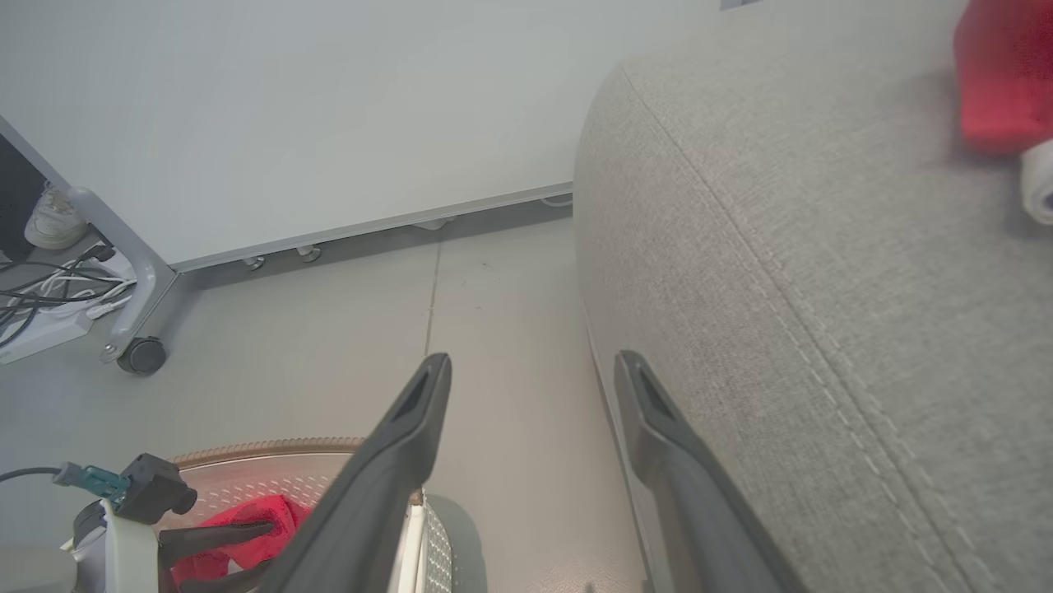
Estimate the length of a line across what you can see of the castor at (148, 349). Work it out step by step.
Physical size ≈ 6.3 cm
Edges: (132, 372), (158, 338)
Apparent size = √((158 − 132)² + (372 − 338)²) = 43 px
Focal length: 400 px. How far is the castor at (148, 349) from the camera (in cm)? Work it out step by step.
Depth = focal length × physical size ÷ apparent size = 400 × 6.3 ÷ 43 = 58.6 cm
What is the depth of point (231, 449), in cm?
34.3
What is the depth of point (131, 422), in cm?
58.3
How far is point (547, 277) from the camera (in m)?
0.646
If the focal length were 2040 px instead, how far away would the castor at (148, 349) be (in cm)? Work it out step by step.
Depth = focal length × physical size ÷ apparent size = 2040 × 6.3 ÷ 43 = 298.9 cm
